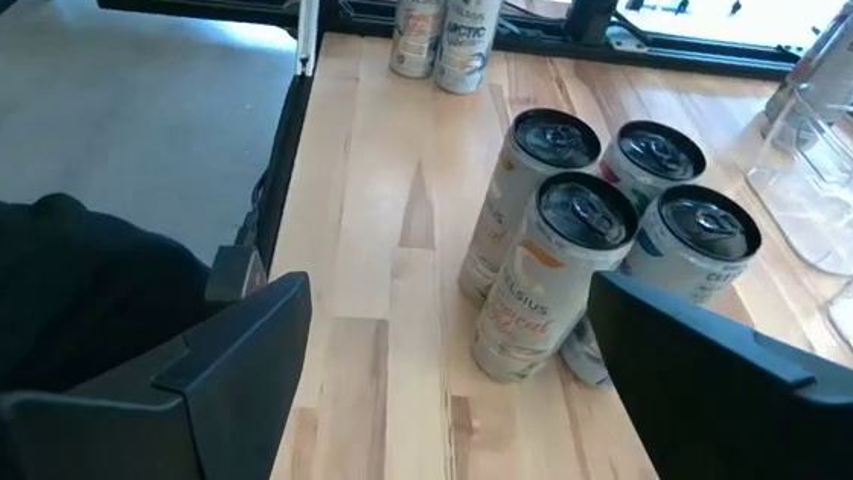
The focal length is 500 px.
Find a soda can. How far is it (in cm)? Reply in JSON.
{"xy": [575, 236], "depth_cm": 24.3}
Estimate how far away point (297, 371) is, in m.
0.096
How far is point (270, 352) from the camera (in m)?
0.082
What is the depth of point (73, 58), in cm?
193.0
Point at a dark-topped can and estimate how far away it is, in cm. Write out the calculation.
Position in the image: (652, 159)
Edge pixels: (619, 132), (674, 185)
Span in the image = sqrt((674 - 619)^2 + (185 - 132)^2) = 76 px
Physical span ≈ 4.7 cm
Distance = focal length * physical span / span in the image = 500 * 4.7 / 76 = 30.9 cm
